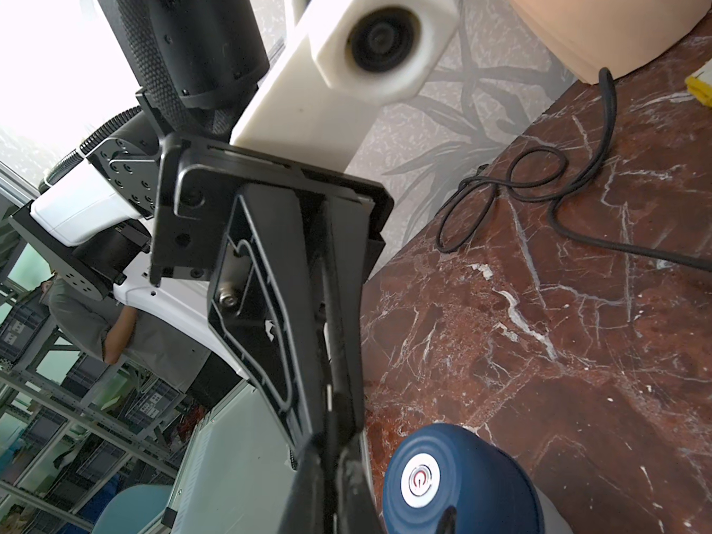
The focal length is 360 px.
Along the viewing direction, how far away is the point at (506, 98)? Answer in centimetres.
68.0 centimetres from the camera.
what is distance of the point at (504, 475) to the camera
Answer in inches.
It's roughly 8.8 inches from the lens.
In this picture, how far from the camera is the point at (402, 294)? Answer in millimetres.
The point at (402, 294) sits about 608 millimetres away.
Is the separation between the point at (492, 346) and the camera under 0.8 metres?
Yes.
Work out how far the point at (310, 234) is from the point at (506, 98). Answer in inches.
My estimate is 26.6 inches.
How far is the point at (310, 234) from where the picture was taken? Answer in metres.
It's roughly 0.138 metres from the lens.
